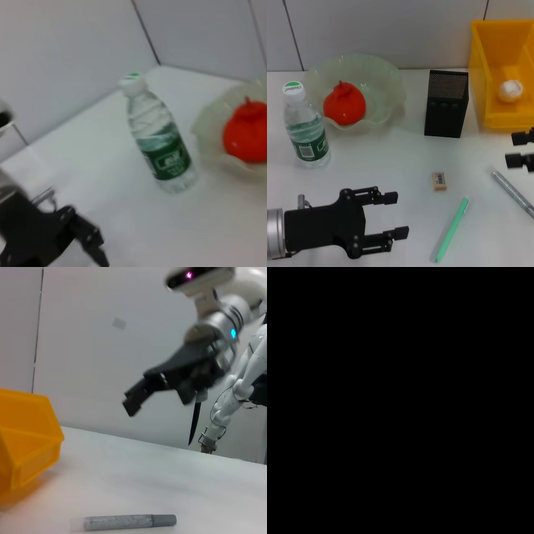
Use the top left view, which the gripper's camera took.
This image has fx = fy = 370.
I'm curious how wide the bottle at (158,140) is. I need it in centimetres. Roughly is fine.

6 centimetres

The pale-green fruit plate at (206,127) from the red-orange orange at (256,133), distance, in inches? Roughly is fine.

3 inches

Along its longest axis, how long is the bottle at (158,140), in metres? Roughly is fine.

0.18 metres

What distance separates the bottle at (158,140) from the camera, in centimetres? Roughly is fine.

48 centimetres

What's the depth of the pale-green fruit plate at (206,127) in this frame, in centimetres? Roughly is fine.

55 centimetres

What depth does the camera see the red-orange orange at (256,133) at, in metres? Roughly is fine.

0.48 metres

